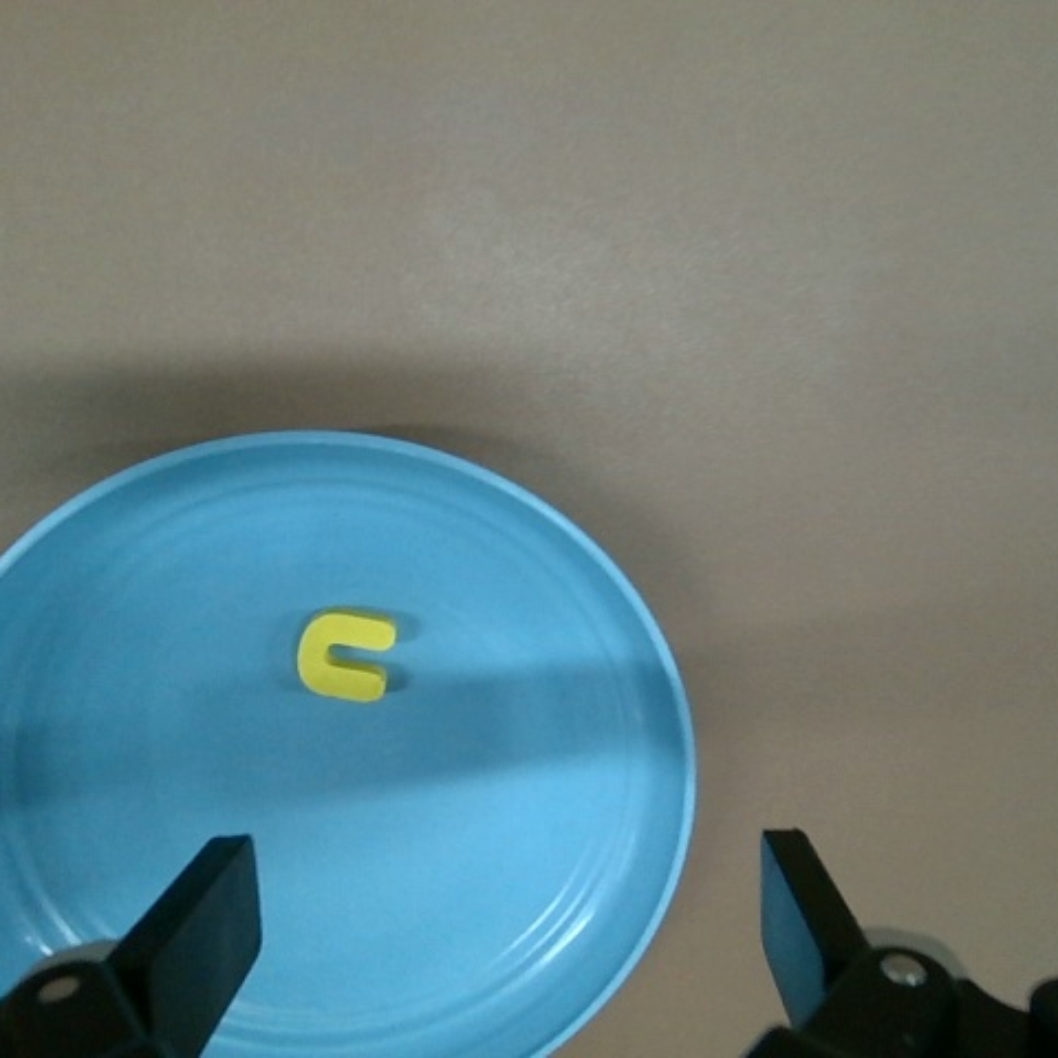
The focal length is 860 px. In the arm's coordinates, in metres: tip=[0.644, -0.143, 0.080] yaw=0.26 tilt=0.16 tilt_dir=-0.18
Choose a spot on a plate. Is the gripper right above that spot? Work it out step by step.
Plate: pixel (470, 836)
Where the gripper would land: (487, 697)
Gap right in the image ≈ -0.006 m
Gap up in the image ≈ -0.042 m
Image right, in the arm's axes = (cos(yaw), sin(yaw)) = (cos(0.26), sin(0.26)) = (0.966, 0.257)
Image up, in the arm's axes = (-sin(yaw), cos(yaw)) = (-0.257, 0.966)
Move = gap right * image right + gap up * image up = -0.006 * (0.966, 0.257) + (-0.042) * (-0.257, 0.966) = (0.005, -0.042) m
New position = tip + move = (0.644, -0.143) + (0.005, -0.042) = (0.649, -0.185) m
Distance to move = sqrt(0.005^2 + (-0.042)^2) = 0.042 m
Lined up (within 0.02 m)? 0.042 >= 0.02, so no
